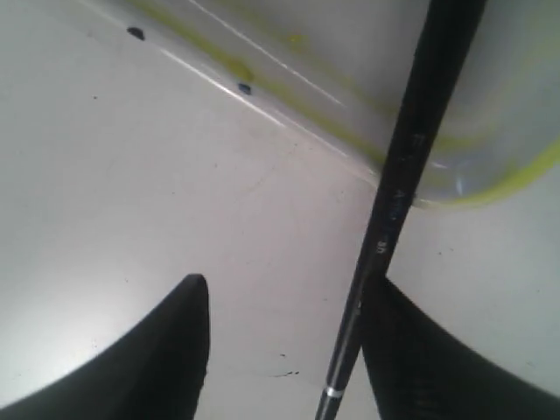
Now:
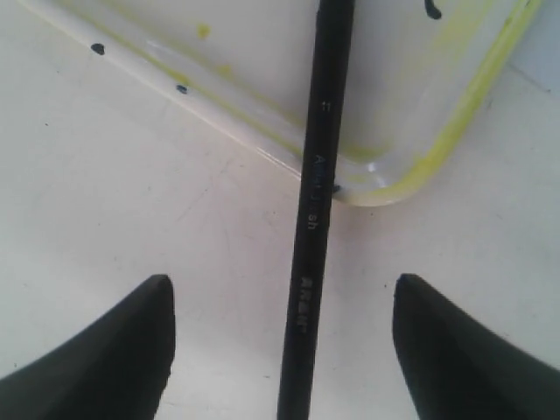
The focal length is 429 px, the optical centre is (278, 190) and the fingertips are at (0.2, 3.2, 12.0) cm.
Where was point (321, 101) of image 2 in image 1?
[412, 133]
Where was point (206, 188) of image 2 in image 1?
[269, 169]
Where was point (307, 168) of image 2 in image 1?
[384, 199]
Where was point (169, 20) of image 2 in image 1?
out of view
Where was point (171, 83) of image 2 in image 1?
[231, 81]
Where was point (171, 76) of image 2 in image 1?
[231, 71]
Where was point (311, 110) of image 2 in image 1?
[398, 139]
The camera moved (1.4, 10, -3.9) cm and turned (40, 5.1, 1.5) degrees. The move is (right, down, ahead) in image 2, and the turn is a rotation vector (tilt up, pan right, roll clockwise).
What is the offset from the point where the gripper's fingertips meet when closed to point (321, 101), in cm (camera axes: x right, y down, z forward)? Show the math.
In image 1: (412, 133)
Lens distortion: small
Without the rotation = (412, 133) rotated by (-40, -5.1, -1.5) degrees = (391, 456)
Parallax in y = 456 - 101 = 355 px
Pixels from centre = 456 - 190 = 266 px
Depth = (focal length * move down - pixels from centre * move ahead) / parallax = (429 * 10 - 266 * (-3.9)) / 355 = (4290 - (-1037.4)) / 355 = 5327.4 / 355 = 15.0 cm
Right of the camera = (x - centre x) * depth / focal length = (321 - 278) * 15.0 / 429 = 1.5 cm
Down from the camera = (y - centre y) * depth / focal length = (101 - 190) * 15.0 / 429 = -3.1 cm
Offset = (right, down, depth) - fingertips = (1.5, -3.1, 15.0) - (0.2, 3.2, 12.0) = (1.3, -6.3, 3.0) cm
Would closing now pinch that exact spot? no
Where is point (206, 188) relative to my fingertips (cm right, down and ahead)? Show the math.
In image 1: (269, 169)
Lens distortion: small
Without the rotation = (269, 169) rotated by (-40, -5.1, -1.5) degrees = (226, 518)
Parallax in y = 518 - 188 = 330 px
Pixels from centre = 518 - 190 = 328 px
Depth = (focal length * move down - pixels from centre * move ahead) / parallax = (429 * 10 - 328 * (-3.9)) / 330 = (4290 - (-1279.2)) / 330 = 5569.2 / 330 = 16.9 cm
Right of the camera = (x - centre x) * depth / focal length = (206 - 278) * 16.9 / 429 = -2.8 cm
Down from the camera = (y - centre y) * depth / focal length = (188 - 190) * 16.9 / 429 = -0.1 cm
Offset = (right, down, depth) - fingertips = (-2.8, -0.1, 16.9) - (0.2, 3.2, 12.0) = (-3.0, -3.3, 4.9) cm
Would closing now pinch that exact spot? no
